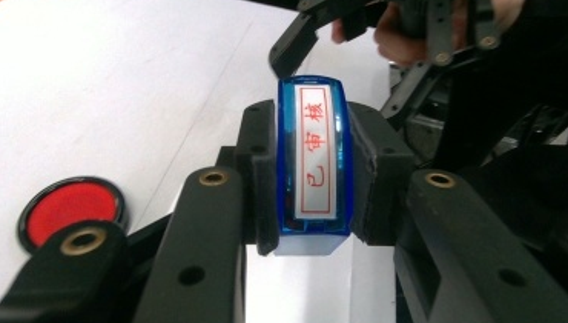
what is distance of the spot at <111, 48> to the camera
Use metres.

Close to 0.385 metres.

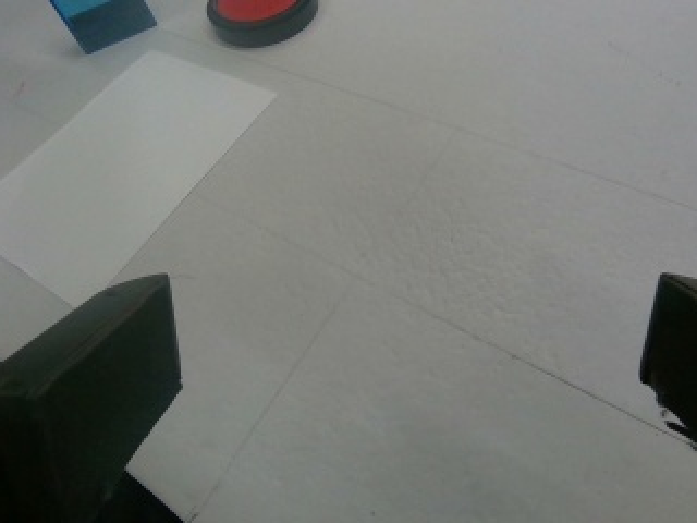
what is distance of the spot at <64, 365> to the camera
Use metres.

Close to 0.062 metres.

